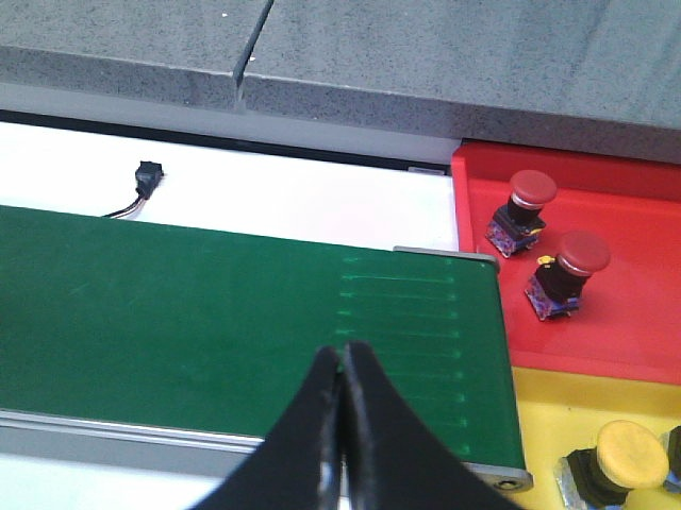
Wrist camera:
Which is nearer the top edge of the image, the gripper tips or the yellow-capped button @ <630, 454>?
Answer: The gripper tips are closer to the top edge than the yellow-capped button @ <630, 454>.
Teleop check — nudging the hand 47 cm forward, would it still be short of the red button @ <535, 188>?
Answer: No.
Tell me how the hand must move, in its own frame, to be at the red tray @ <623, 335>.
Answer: In the gripper's frame, the offset from the fingertips to the red tray @ <623, 335> is 23.0 cm to the right, 14.9 cm down and 27.2 cm forward.
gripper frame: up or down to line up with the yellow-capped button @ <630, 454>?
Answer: To aim directly at the yellow-capped button @ <630, 454>, the end effector must shift, in its own frame, down.
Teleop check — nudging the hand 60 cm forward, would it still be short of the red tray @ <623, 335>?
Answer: No.
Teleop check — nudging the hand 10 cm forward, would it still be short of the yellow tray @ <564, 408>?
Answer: Yes.
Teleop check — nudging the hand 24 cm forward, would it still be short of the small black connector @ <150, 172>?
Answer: Yes.
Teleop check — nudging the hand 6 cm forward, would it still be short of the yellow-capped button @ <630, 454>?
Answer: Yes.
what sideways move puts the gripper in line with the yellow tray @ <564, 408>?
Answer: About 16.4 cm to the right.
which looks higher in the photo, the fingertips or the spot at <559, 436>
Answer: The fingertips are higher in the photo.
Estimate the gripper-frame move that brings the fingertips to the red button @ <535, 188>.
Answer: In the end effector's own frame, reaching the red button @ <535, 188> takes a move of 16.2 cm to the right, 3.8 cm down and 31.8 cm forward.
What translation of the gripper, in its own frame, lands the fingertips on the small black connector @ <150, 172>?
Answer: Go 18.3 cm to the left, 4.3 cm down and 40.5 cm forward.
